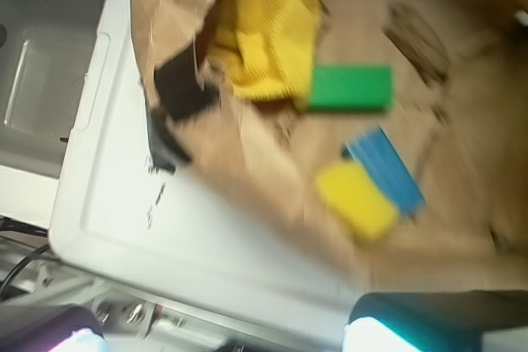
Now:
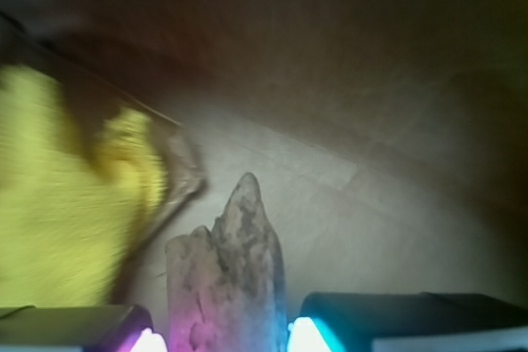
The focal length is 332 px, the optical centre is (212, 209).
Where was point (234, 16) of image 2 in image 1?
out of view
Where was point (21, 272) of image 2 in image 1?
[283, 58]
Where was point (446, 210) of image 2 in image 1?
[445, 10]
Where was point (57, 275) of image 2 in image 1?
[297, 59]
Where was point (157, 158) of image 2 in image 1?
[320, 3]
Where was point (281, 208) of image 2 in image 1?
[371, 26]
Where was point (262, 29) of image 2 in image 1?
out of view
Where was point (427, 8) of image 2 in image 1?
out of view
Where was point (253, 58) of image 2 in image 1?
out of view
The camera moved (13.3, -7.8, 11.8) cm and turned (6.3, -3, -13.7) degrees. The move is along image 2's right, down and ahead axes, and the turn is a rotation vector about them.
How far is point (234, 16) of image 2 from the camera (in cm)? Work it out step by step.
Same point in image 1: out of view, so can't triangulate
Estimated depth ≈ 10.3 cm
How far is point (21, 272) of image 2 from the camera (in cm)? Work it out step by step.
Same point in image 1: (283, 58)
Lens distortion: too large to triangulate
Estimated depth ≈ 9.6 cm
